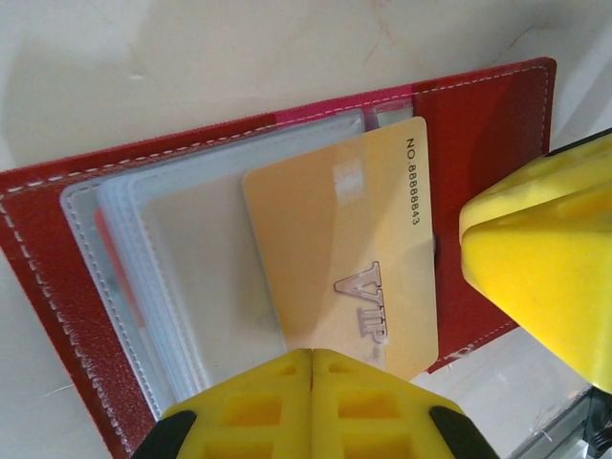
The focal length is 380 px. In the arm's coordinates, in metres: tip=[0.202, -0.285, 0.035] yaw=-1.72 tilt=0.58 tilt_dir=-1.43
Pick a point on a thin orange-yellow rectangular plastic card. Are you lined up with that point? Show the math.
Thin orange-yellow rectangular plastic card: pixel (335, 259)
Going straight down, the gripper lands at: (298, 354)
Error right in the image ≈ 0.011 m
Error up in the image ≈ 0.025 m
Image right, in the arm's axes = (cos(yaw), sin(yaw)) = (cos(-1.72), sin(-1.72)) = (-0.149, -0.989)
Image up, in the arm's axes = (-sin(yaw), cos(yaw)) = (0.989, -0.149)
Move = error right × image right + error up × image up = 0.011 × (-0.149, -0.989) + 0.025 × (0.989, -0.149) = (0.023, -0.015) m
New position = tip + move = (0.202, -0.285) + (0.023, -0.015) = (0.225, -0.300) m
Distance to move = √(0.023² + (-0.015)²) = 0.027 m
Lined up (within 0.02 m)? 0.027 ≥ 0.02, so no
